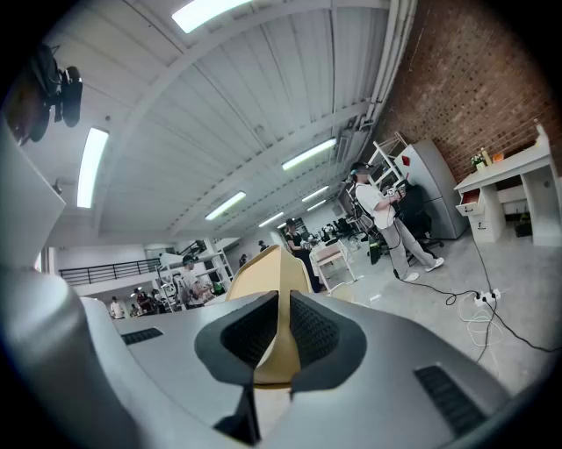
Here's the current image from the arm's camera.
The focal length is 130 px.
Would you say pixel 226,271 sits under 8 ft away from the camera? no
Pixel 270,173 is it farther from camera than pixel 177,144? yes
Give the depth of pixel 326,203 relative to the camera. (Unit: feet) roughly 17.6 ft
